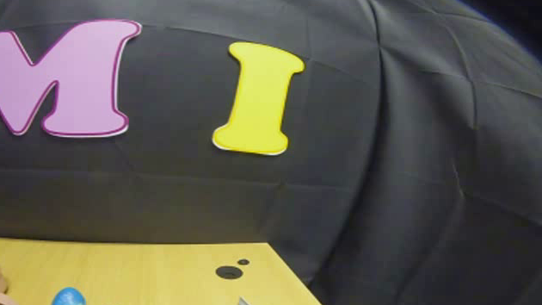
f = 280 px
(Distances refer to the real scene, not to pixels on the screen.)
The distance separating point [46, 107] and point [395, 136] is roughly 844mm.
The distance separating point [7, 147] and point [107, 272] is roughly 357mm.
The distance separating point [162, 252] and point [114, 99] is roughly 394mm.
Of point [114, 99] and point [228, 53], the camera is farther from point [228, 53].
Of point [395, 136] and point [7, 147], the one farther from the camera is point [395, 136].
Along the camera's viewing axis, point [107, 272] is 413mm out.
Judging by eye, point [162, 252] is 546mm from the camera.
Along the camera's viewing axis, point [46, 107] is 374mm out.
